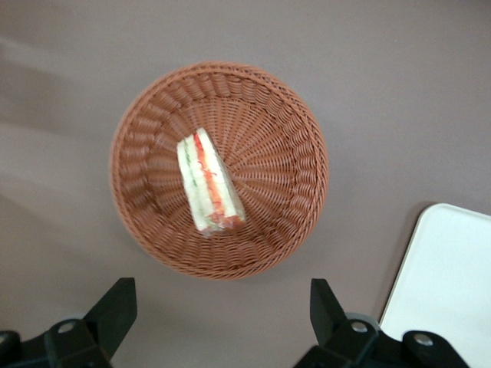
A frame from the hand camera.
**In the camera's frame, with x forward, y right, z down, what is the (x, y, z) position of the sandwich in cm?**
[35.1, -4.7, -0.4]

